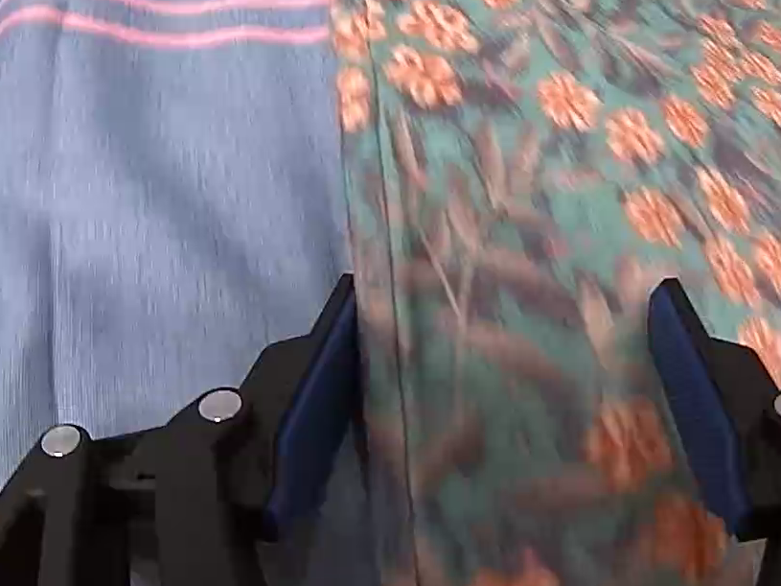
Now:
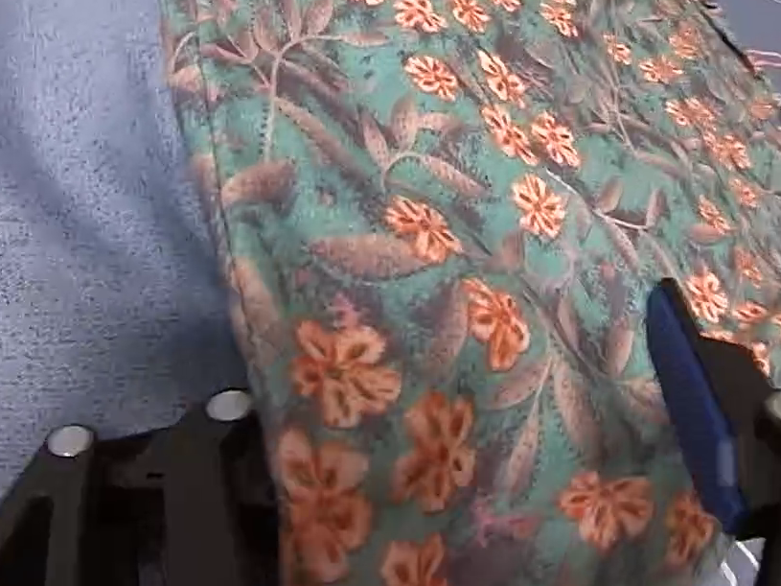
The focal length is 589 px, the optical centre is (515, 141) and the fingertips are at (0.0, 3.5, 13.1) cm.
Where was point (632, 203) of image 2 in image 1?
out of view
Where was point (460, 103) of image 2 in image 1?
[683, 245]
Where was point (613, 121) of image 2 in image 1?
out of view
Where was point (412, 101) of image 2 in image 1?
[635, 255]
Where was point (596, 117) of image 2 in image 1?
out of view
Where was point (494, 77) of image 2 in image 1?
[716, 201]
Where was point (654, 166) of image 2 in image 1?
out of view
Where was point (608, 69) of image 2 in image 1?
out of view
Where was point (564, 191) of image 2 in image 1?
out of view
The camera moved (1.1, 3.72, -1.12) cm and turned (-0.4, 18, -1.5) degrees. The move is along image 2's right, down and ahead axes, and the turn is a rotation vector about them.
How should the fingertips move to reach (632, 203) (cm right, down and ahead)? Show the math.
In image 1: out of view, so can't triangulate
Estimated depth ≈ 18.4 cm
Right of the camera = (x - centre x) × depth / focal length = (632 - 515) × 18.4 / 589 = 3.7 cm
Down from the camera = (y - centre y) × depth / focal length = (203 - 141) × 18.4 / 589 = 1.9 cm
Offset = (right, down, depth) - fingertips = (3.7, 1.9, 18.4) - (0.0, 3.5, 13.1) = (3.7, -1.6, 5.3) cm
Between the fingers? no
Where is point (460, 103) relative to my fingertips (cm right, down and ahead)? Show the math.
In image 1: (683, 245)
Lens distortion: small
With the camera's turn undone = (683, 245) rotated by (0.4, -18, 1.5) degrees = (491, 239)
Shift in y = 239 - 103 = 136 px
Pixels from centre = 239 - 141 = 98 px
Depth = (focal length × move down - pixels from centre × move ahead) / shift = (589 × 3.72 - 98 × (-1.12)) / 136 = (2191.08 - (-109.76)) / 136 = 2300.84 / 136 = 16.9 cm
Right of the camera = (x - centre x) × depth / focal length = (460 - 515) × 16.9 / 589 = -1.6 cm
Down from the camera = (y - centre y) × depth / focal length = (103 - 141) × 16.9 / 589 = -1.1 cm
Offset = (right, down, depth) - fingertips = (-1.6, -1.1, 16.9) - (0.0, 3.5, 13.1) = (-1.6, -4.6, 3.8) cm
Between the fingers? no
